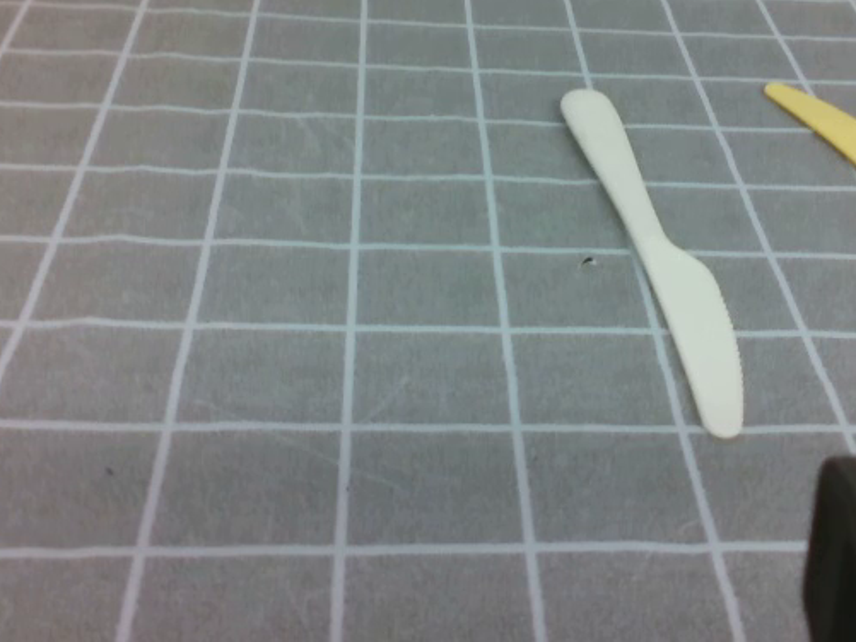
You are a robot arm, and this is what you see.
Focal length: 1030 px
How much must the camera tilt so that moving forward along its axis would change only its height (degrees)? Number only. 43
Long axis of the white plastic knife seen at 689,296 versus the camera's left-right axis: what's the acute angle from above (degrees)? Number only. 79
